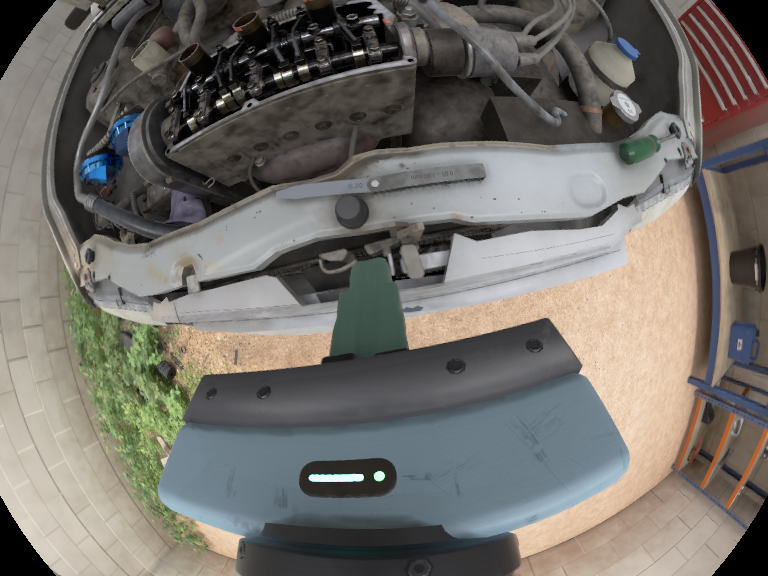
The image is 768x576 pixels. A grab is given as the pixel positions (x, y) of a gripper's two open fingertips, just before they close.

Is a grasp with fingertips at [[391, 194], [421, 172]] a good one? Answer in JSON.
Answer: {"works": false, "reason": "too_narrow"}

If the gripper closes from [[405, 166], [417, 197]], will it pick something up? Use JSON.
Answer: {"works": true}

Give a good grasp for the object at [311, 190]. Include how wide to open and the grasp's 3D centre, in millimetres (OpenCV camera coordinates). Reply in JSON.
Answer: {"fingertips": [[392, 160], [393, 208]], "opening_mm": 46, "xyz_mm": [8, -90, 215]}

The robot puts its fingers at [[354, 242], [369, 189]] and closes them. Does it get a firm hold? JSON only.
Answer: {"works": true}

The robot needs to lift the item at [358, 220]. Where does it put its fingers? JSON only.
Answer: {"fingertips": [[332, 230], [374, 197]]}

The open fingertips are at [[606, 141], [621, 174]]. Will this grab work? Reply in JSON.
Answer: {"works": false, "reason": "misses"}

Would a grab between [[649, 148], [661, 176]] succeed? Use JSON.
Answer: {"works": false, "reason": "finger_hits_object"}

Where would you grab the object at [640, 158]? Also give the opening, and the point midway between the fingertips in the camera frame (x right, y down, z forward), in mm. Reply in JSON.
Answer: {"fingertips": [[626, 132], [645, 169]], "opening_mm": 51, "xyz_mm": [316, -172, 186]}

